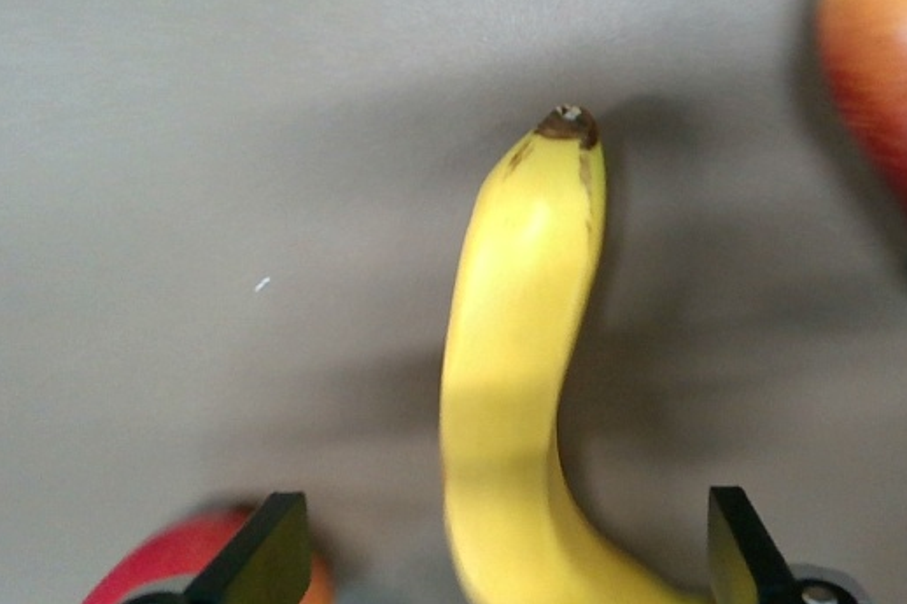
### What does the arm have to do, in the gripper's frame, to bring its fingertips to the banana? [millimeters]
right 11, down 42 and forward 32

